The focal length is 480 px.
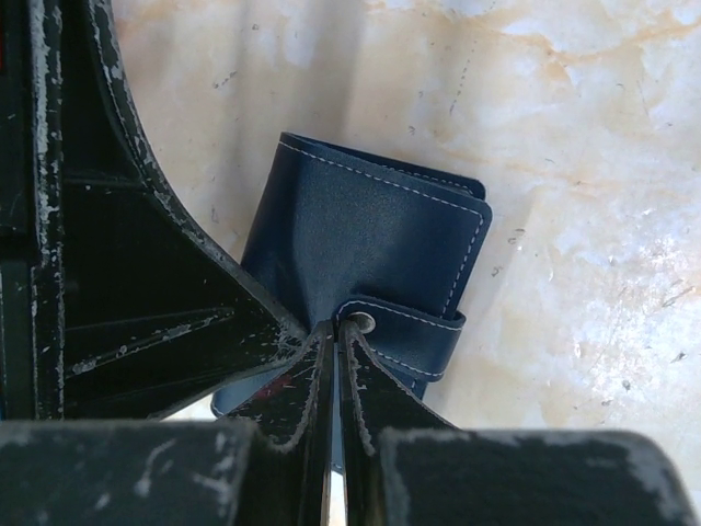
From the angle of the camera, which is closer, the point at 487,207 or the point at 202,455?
the point at 202,455

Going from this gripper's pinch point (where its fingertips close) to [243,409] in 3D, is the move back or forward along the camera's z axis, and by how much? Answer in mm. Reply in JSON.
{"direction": "back", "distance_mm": 67}

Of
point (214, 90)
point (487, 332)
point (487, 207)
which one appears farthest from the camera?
point (214, 90)

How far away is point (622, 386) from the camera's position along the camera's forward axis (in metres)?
0.151

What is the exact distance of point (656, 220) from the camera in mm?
143

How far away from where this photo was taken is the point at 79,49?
0.078m

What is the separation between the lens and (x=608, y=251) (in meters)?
0.148

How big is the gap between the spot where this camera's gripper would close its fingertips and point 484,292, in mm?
52

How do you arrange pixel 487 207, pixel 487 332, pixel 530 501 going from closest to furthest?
pixel 530 501
pixel 487 207
pixel 487 332

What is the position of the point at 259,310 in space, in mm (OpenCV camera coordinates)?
(-27, 14, 139)

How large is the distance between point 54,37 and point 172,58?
124 mm

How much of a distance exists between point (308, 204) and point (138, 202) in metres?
0.061

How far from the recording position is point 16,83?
0.250 feet

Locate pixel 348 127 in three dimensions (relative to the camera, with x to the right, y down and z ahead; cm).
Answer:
(-0.1, -4.8, 16.8)

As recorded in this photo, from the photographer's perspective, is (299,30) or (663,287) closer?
(663,287)

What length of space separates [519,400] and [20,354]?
144mm

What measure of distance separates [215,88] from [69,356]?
119mm

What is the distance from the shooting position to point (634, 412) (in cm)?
15.1

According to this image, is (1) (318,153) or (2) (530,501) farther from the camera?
(1) (318,153)

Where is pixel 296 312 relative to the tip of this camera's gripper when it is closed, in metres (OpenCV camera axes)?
(-0.014, -0.005, 0.009)

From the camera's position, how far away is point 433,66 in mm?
157

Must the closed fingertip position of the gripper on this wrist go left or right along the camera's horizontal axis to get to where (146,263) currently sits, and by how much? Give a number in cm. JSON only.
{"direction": "left", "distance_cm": 4.2}

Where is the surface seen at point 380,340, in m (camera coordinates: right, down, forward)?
(0.009, 0.024, 0.149)

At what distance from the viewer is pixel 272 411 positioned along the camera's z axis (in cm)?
8.0

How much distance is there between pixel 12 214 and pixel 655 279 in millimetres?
166

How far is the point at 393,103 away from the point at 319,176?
4.0 cm

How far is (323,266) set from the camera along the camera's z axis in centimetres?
15.2
